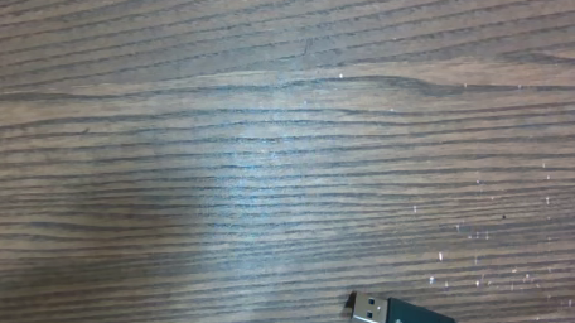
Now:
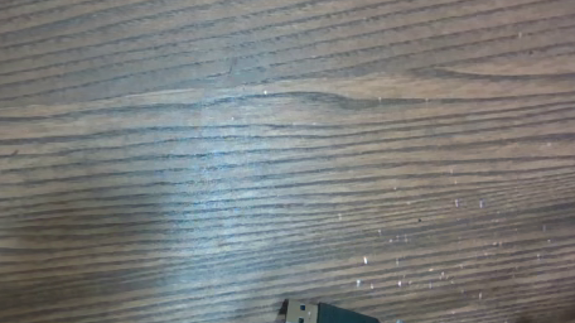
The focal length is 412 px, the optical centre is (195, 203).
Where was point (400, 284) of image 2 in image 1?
[478, 284]
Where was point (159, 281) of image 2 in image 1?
[223, 266]
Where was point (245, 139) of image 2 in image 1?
[317, 124]
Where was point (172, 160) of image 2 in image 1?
[241, 144]
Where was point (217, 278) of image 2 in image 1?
[282, 266]
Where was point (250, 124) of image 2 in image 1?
[323, 108]
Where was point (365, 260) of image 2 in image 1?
[440, 256]
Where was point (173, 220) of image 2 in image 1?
[240, 204]
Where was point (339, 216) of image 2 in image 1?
[415, 208]
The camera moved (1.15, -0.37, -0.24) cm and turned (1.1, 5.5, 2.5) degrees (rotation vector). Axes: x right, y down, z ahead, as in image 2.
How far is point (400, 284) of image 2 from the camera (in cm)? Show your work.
Match in image 1: (478, 284)
Lens distortion: small
With the camera's turn undone = (478, 284) rotated by (-1.1, -5.5, -2.5) degrees = (427, 276)
Parallax in x = 427 - 400 = 27 px
Pixels from centre = 427 - 195 = 232 px
Depth = (focal length × move right - pixels from centre × move ahead) / parallax = (412 × 1.15 - 232 × (-0.24)) / 27 = (473.8 - (-55.68)) / 27 = 529.48 / 27 = 19.6 cm
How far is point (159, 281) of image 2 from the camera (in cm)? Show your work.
Match in image 1: (223, 266)
Lens distortion: small
With the camera's turn undone = (223, 266) rotated by (-1.1, -5.5, -2.5) degrees = (186, 274)
Parallax in x = 186 - 159 = 27 px
Pixels from centre = 186 - 195 = -9 px
Depth = (focal length × move right - pixels from centre × move ahead) / parallax = (412 × 1.15 - (-9) × (-0.24)) / 27 = (473.8 - 2.16) / 27 = 471.64 / 27 = 17.5 cm
